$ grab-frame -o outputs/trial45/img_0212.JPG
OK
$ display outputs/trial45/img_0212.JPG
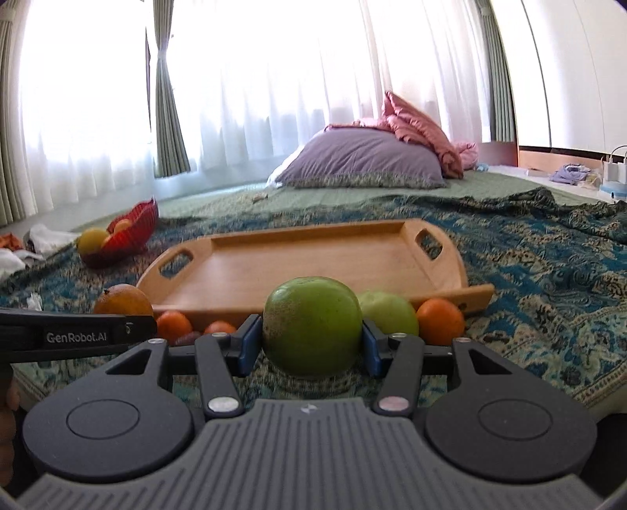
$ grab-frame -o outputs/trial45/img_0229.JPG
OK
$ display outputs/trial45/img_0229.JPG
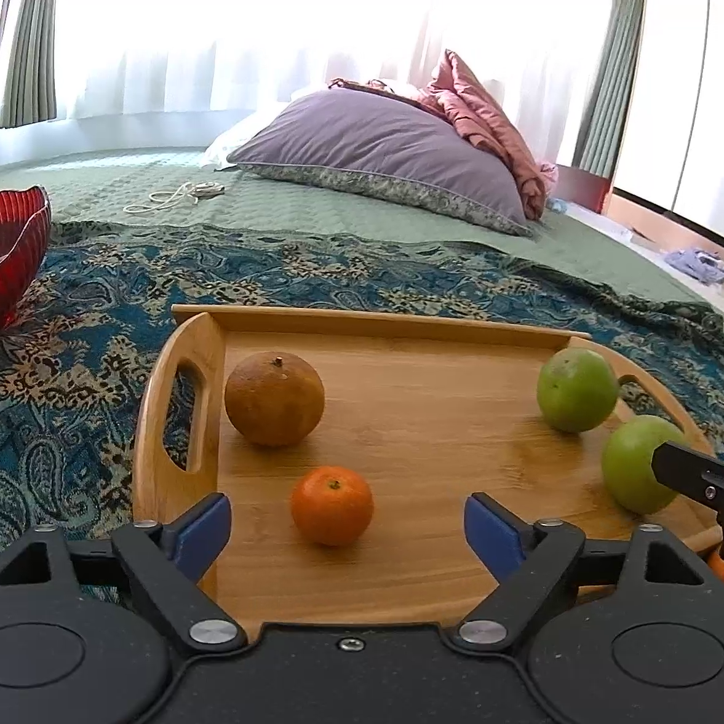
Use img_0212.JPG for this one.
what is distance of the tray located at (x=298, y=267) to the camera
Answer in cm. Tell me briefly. Around 35.9 centimetres.
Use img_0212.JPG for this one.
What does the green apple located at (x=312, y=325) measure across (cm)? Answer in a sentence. My estimate is 4.1 centimetres.
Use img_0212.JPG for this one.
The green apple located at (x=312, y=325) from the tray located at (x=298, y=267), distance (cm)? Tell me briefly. Close to 25.1 centimetres.
